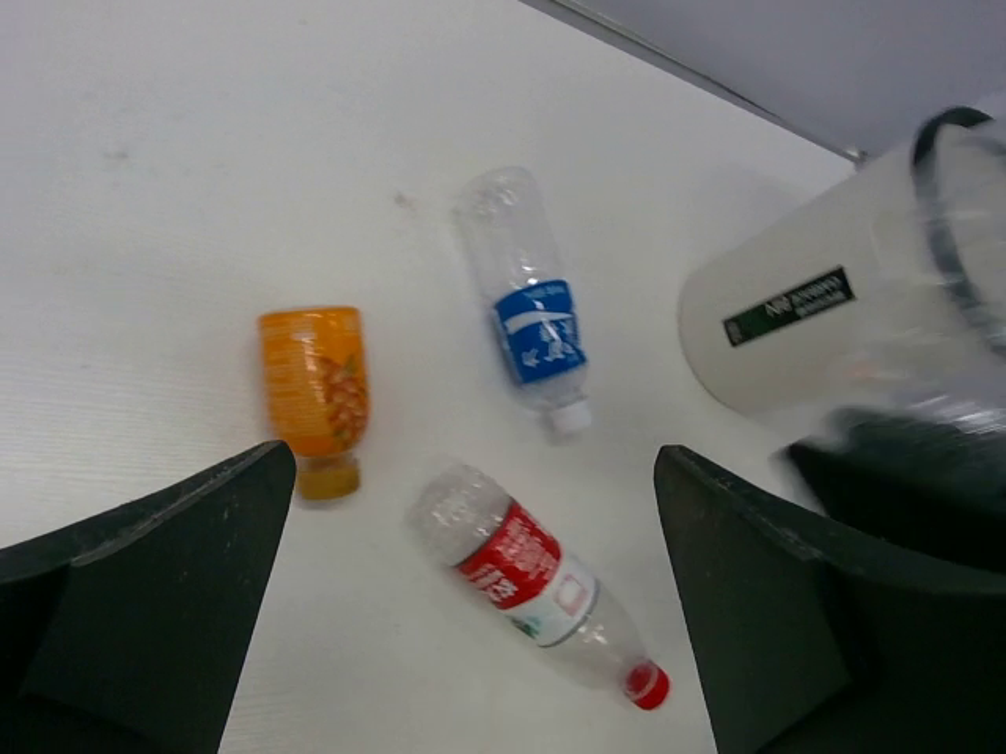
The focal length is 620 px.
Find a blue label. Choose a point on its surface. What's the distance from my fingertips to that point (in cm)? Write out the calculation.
Where the fingertips would meet: at (473, 457), depth ≈ 14.9 cm
Blue label: at (536, 318), depth ≈ 45.0 cm
Ahead = object depth - fingertip depth = 45.0 - 14.9 = 30.1 cm
Right of the fingertips ≈ 3.5 cm
Down from the fingertips ≈ -6.7 cm
Total distance = √(ahead² + right² + down²) = √(30.1² + 3.5² + (-6.7)²) = 31.0 cm
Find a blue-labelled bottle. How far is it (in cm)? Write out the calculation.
Pixel: (500, 211)
Edge pixels: (487, 173), (571, 434)
Span in the image = √((571 - 487)² + (434 - 173)²) = 274 px
Real span ≈ 21.1 cm
Depth = focal length · real span / span in the image = 620 · 21.1 / 274 = 47.7 cm
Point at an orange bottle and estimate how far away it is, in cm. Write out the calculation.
Pixel: (312, 346)
Edge pixels: (308, 308), (328, 499)
Span in the image = √((328 - 308)² + (499 - 308)²) = 192 px
Real span ≈ 11.6 cm
Depth = focal length · real span / span in the image = 620 · 11.6 / 192 = 37.5 cm
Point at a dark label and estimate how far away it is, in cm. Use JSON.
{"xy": [826, 291], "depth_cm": 45.2}
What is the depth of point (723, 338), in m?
0.545
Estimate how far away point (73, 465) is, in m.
0.343
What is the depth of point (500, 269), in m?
0.479
